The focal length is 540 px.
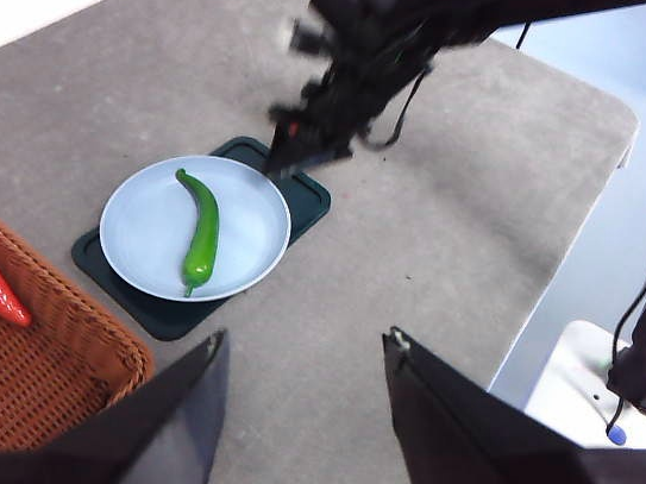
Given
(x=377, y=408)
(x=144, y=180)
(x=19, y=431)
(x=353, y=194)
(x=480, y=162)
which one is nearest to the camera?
(x=19, y=431)

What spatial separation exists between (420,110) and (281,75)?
210mm

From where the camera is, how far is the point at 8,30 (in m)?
0.749

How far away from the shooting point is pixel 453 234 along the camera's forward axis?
0.653 meters

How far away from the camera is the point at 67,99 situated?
70.9cm

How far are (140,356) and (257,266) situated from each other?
0.170 m

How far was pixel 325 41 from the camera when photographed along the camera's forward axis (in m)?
0.507

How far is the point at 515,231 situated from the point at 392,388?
0.591 m

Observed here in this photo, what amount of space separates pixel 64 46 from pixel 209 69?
0.211 m

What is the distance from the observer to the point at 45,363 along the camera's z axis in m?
0.482

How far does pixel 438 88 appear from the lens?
82.3 centimetres

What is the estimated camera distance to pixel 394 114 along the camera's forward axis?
77.3cm

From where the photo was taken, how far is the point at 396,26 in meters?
0.468

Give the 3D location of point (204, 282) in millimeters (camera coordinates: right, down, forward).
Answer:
(-124, 42, 560)

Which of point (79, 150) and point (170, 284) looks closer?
point (170, 284)

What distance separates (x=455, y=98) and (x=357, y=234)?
31.6 cm

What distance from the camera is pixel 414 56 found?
1.595ft

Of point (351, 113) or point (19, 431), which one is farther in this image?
point (351, 113)

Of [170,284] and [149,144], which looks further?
[149,144]

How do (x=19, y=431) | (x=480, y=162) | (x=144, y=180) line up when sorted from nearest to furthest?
1. (x=19, y=431)
2. (x=144, y=180)
3. (x=480, y=162)

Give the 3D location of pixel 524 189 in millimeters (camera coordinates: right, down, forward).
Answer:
(263, -69, 715)

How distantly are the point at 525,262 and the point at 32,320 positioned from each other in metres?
0.531

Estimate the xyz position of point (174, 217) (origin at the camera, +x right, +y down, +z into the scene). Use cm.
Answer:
(-16.9, -2.9, 61.1)
